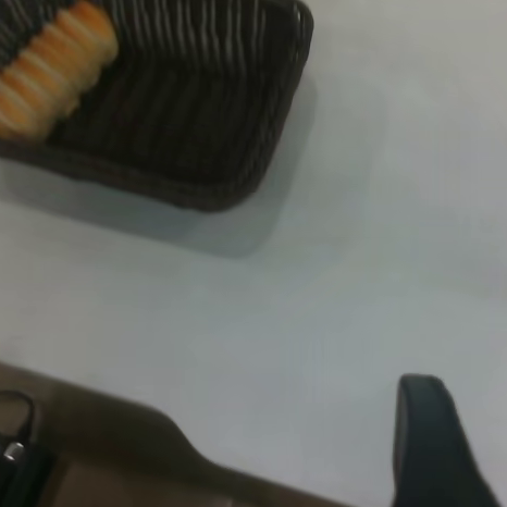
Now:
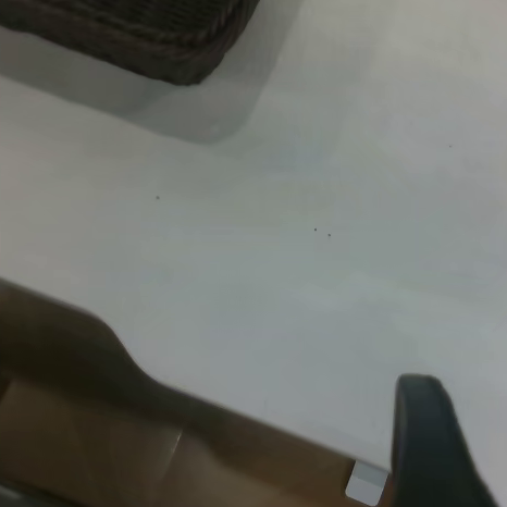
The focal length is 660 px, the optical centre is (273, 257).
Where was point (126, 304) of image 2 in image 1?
[184, 400]
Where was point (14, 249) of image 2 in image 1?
[90, 361]
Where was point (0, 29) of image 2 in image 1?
[66, 179]
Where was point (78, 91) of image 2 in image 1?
[132, 225]
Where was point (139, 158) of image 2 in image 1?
[185, 276]
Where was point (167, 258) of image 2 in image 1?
[214, 359]
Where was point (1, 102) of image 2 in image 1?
[71, 239]
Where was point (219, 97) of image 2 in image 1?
[246, 219]
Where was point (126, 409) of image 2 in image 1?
[178, 482]
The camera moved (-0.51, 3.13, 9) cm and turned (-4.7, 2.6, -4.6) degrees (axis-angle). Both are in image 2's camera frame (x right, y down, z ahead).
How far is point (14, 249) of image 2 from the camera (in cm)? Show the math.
Same point in image 1: (90, 361)
Lens distortion: small
Corrected for the turn = (90, 361) rotated by (4.7, -2.6, 4.6) degrees = (53, 291)
Parallax in y = 291 - 249 = 42 px
Pixels from centre = 291 - 257 = 34 px
Depth = (focal length * move down - pixels from centre * move ahead) / parallax = (660 * 3.13 - 34 * 9) / 42 = (2065.8 - 306) / 42 = 1759.8 / 42 = 41.9 cm
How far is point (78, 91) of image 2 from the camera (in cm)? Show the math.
Same point in image 1: (132, 225)
Lens distortion: small
Corrected for the turn = (132, 225) rotated by (4.7, -2.6, 4.6) degrees = (104, 157)
Parallax in y = 157 - 91 = 66 px
Pixels from centre = 157 - 257 = -100 px
Depth = (focal length * move down - pixels from centre * move ahead) / parallax = (660 * 3.13 - (-100) * 9) / 66 = (2065.8 - (-900)) / 66 = 2965.8 / 66 = 44.9 cm
